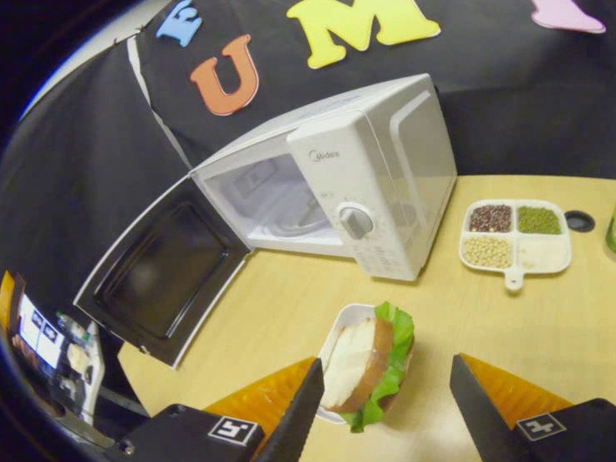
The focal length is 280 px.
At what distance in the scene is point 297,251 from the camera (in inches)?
20.13

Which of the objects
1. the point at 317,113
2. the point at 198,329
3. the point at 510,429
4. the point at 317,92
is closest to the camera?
the point at 510,429

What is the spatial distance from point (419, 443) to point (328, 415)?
10.1 centimetres

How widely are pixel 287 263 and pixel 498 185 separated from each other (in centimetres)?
45.6

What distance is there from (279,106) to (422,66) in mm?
403

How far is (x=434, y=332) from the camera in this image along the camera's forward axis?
262 millimetres

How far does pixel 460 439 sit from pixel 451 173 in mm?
477

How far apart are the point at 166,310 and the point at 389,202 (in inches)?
18.60

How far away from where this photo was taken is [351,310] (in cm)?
30.6

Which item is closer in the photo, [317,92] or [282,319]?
[282,319]

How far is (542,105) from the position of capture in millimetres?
327

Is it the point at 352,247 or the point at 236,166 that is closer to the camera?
the point at 352,247

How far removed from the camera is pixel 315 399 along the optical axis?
0.110 m

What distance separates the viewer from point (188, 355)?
1.504 ft

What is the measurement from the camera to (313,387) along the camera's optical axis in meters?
0.112

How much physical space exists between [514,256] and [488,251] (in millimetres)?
38

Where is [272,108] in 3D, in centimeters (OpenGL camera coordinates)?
(-12.3, 40.1, -70.1)

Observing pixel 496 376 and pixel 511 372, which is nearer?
pixel 496 376

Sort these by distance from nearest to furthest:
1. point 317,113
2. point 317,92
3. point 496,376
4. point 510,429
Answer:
point 510,429, point 496,376, point 317,113, point 317,92

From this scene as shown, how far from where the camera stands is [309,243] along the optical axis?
465 millimetres

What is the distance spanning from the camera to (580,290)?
7.15 inches

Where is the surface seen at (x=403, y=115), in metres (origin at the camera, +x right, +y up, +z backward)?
(0.103, 0.160, -0.278)

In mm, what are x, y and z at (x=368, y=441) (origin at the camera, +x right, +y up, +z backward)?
(44, -246, -191)
